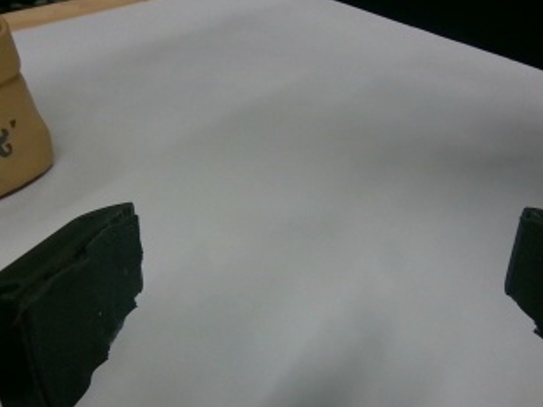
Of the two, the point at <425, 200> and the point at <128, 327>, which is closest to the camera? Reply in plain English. The point at <128, 327> sits closer.
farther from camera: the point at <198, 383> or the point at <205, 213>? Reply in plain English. The point at <205, 213>, it's more distant.
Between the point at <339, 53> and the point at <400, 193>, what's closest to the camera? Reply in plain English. It's the point at <400, 193>.
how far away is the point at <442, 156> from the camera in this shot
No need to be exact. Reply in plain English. Around 276 mm.
